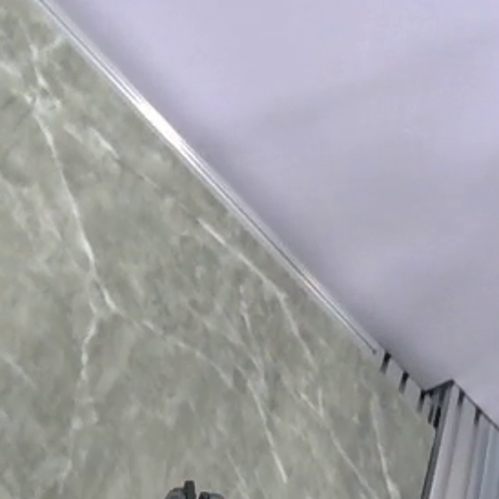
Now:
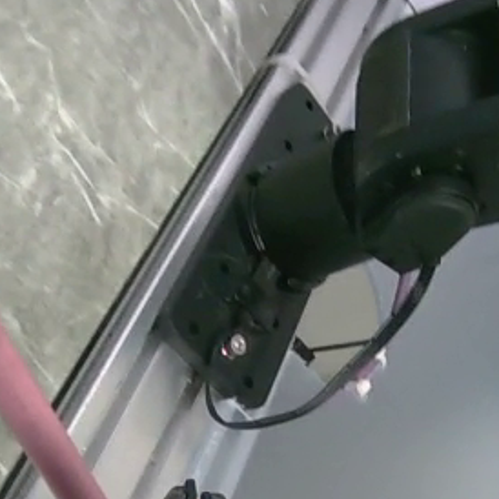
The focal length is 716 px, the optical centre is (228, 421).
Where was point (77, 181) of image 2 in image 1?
out of view
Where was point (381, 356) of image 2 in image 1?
out of view
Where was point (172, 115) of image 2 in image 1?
out of view
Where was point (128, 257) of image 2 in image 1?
out of view
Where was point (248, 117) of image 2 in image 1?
out of view
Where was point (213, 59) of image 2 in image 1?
out of view
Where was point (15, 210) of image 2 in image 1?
out of view
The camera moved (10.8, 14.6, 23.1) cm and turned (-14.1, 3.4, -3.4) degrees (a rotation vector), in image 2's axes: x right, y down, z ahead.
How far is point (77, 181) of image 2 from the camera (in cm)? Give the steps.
Match in image 1: out of view, so can't triangulate
Depth ≈ 30.9 cm
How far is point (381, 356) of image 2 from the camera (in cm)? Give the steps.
Match in image 1: out of view, so can't triangulate
Depth ≈ 43.9 cm
